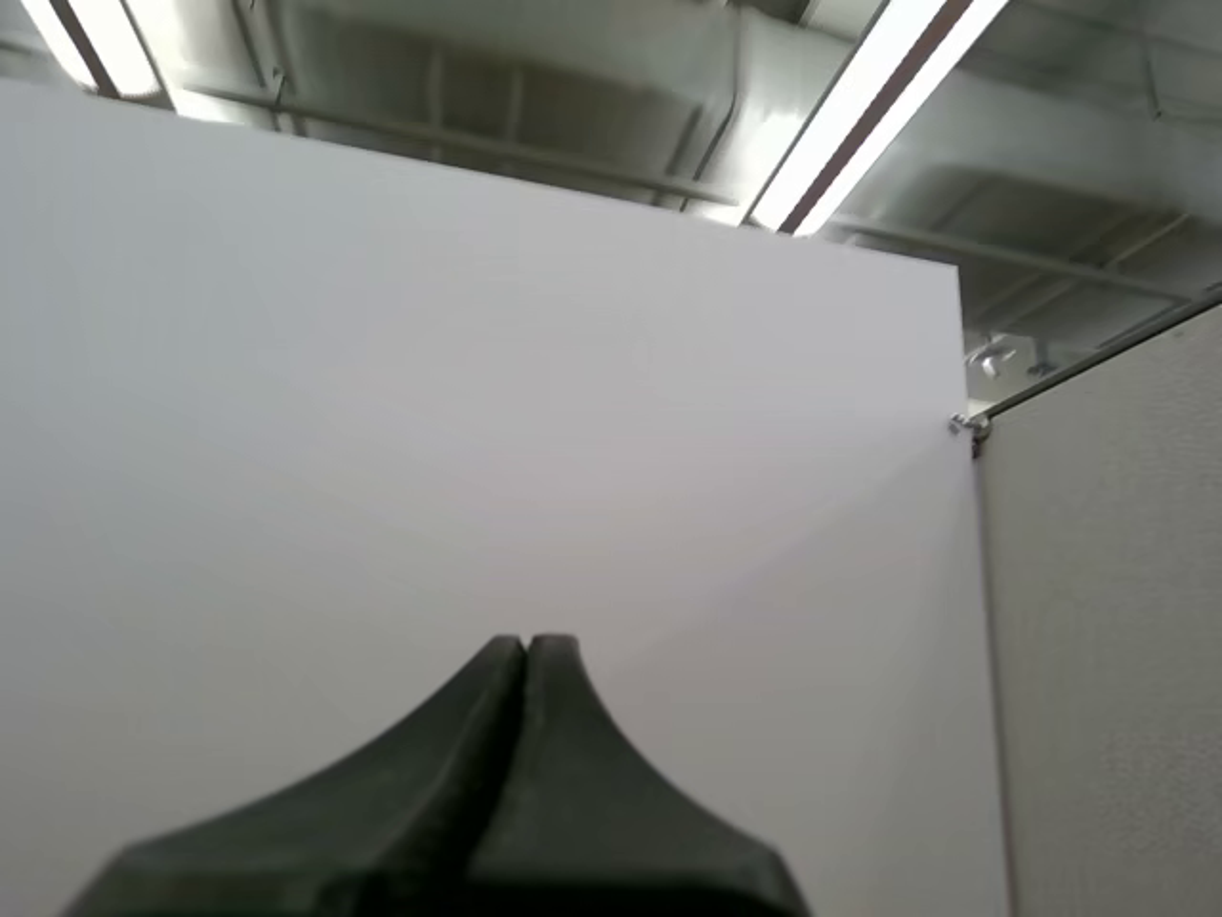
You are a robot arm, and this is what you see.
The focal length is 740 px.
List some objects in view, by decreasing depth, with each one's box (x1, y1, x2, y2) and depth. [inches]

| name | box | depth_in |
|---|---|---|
| fluorescent ceiling light | [23, 0, 158, 97] | 75.6 |
| fluorescent ceiling light | [754, 0, 1008, 235] | 66.5 |
| gray partition panel | [981, 309, 1222, 917] | 20.7 |
| white partition panel | [0, 86, 1004, 917] | 19.6 |

